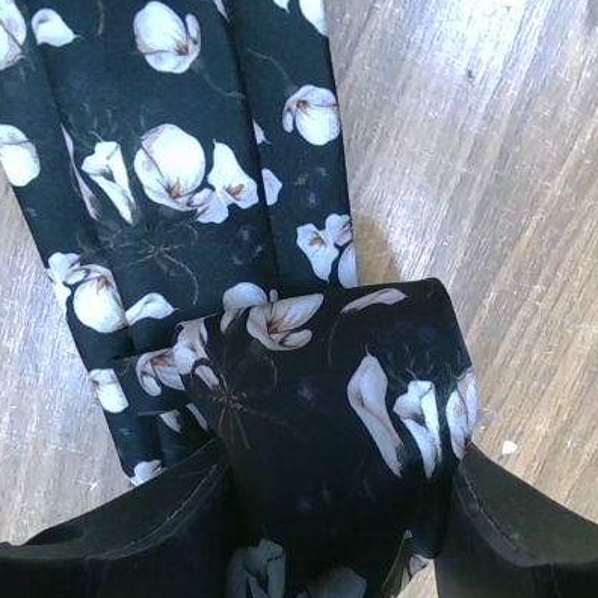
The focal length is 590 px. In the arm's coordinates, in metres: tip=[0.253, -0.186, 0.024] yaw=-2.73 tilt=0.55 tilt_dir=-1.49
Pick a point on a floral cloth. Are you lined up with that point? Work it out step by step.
Floral cloth: at (165, 124)
Spot straight below the gripper: (347, 424)
Gap right in the image ≈ -0.036 m
Gap up in the image ≈ 0.071 m
Image right, in the arm's axes = (cos(yaw), sin(yaw)) = (cos(-2.73), sin(-2.73)) = (-0.916, -0.400)
Image up, in the arm's axes = (-sin(yaw), cos(yaw)) = (0.400, -0.916)
Move = gap right × image right + gap up × image up = -0.036 × (-0.916, -0.400) + 0.071 × (0.400, -0.916) = (0.061, -0.051) m
Target = tip + move = (0.253, -0.186) + (0.061, -0.051) = (0.314, -0.237) m
Distance to move = √(0.061² + (-0.051)²) = 0.080 m
Lined up (within 0.02 m)? 0.080 ≥ 0.02, so no
